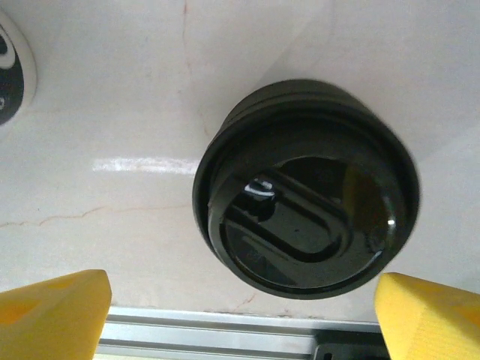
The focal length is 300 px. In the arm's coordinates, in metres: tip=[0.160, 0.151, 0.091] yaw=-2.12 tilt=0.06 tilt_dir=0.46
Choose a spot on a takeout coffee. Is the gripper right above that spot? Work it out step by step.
Takeout coffee: pixel (304, 187)
Going straight down, the gripper lands at: (246, 225)
Error right in the image ≈ 0.022 m
Error up in the image ≈ 0.019 m
Image right, in the arm's axes = (cos(yaw), sin(yaw)) = (cos(-2.12), sin(-2.12)) = (-0.522, -0.853)
Image up, in the arm's axes = (-sin(yaw), cos(yaw)) = (0.853, -0.522)
Move = error right · image right + error up · image up = 0.022 · (-0.522, -0.853) + 0.019 · (0.853, -0.522) = (0.005, -0.029) m
Target = tip + move = (0.160, 0.151) + (0.005, -0.029) = (0.165, 0.122) m
Distance to move = √(0.005² + (-0.029)²) = 0.029 m
Lined up (within 0.02 m)? 0.029 ≥ 0.02, so no
